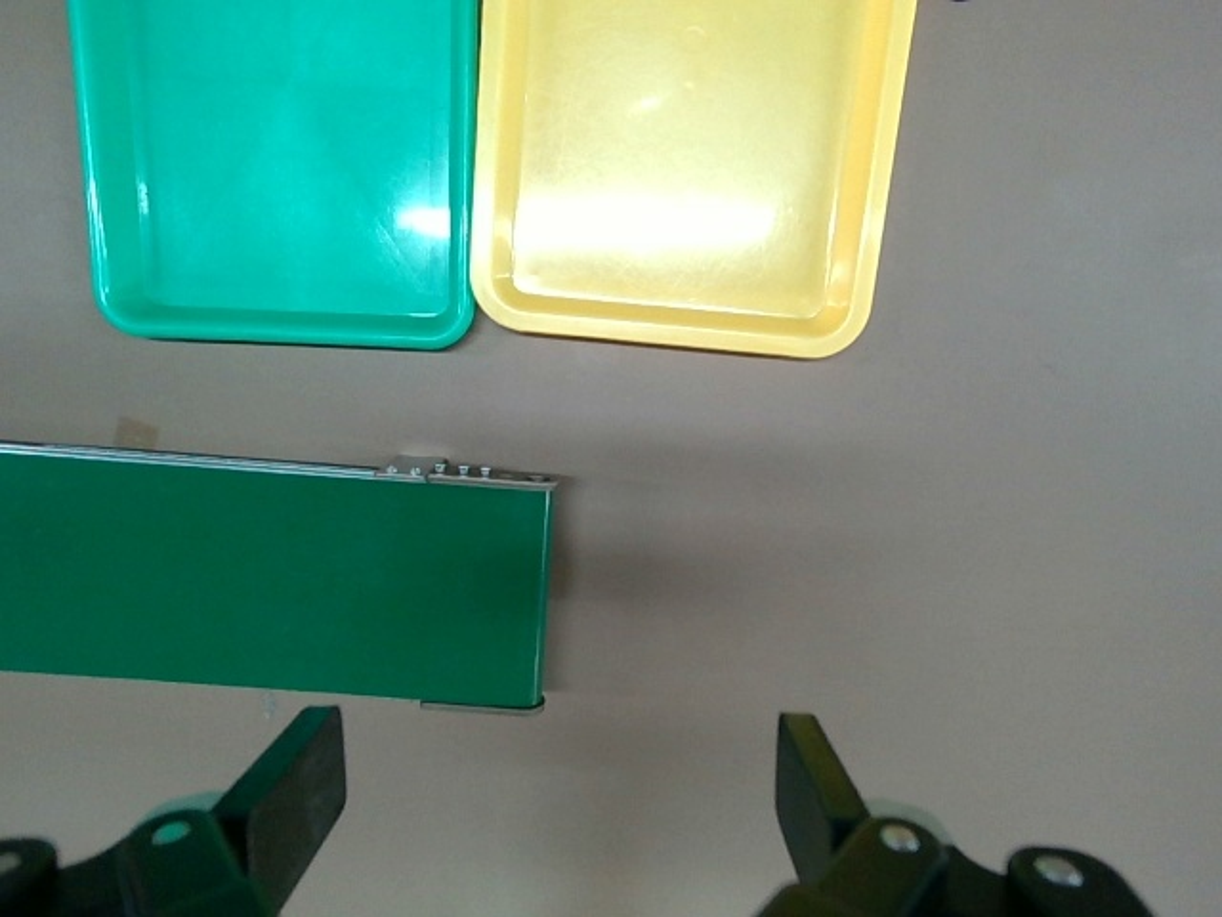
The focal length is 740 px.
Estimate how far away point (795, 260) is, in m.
0.51
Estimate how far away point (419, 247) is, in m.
0.50
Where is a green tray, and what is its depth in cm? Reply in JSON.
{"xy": [277, 144], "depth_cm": 49.2}
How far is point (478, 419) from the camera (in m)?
0.53
